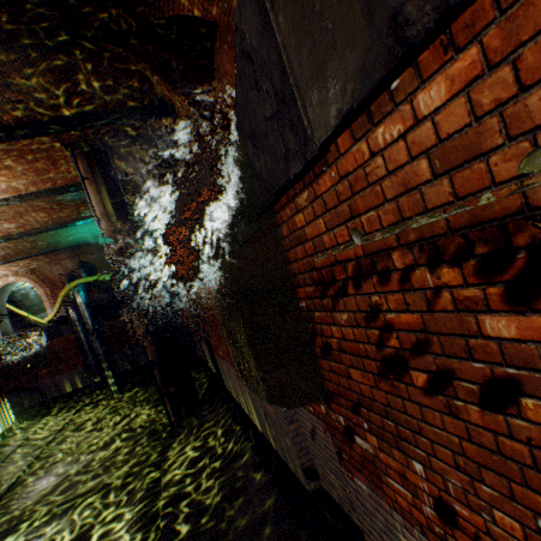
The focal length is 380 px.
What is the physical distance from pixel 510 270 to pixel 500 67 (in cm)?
56

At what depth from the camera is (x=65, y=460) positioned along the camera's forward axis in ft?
46.9

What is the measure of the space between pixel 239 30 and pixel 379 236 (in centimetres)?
152

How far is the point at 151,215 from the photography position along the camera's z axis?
24862mm

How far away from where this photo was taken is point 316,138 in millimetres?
1900

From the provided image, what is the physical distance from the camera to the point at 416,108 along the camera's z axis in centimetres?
131

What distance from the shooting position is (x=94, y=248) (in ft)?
94.8

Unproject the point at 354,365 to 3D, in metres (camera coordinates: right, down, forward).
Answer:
(0.56, 0.63, 2.44)

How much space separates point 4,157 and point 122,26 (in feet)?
21.8

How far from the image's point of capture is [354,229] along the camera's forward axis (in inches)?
75.5

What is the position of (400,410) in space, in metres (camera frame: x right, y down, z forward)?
(0.73, 0.79, 2.04)

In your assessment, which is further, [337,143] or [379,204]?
[337,143]

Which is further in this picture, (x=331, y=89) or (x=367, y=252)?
(x=367, y=252)

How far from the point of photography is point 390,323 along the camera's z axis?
187 centimetres

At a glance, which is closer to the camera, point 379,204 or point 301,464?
point 379,204

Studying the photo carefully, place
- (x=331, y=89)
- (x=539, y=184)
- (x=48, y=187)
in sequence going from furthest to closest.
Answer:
1. (x=48, y=187)
2. (x=331, y=89)
3. (x=539, y=184)

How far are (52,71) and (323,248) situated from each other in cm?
985

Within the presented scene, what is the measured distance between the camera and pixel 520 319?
3.72 feet

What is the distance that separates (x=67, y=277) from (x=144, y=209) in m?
9.19

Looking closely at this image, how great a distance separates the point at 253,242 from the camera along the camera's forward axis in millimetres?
4603

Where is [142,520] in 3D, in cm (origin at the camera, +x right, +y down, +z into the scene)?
(-264, 524, 801)

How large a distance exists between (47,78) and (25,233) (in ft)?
39.5

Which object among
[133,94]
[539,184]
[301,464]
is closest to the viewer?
[539,184]
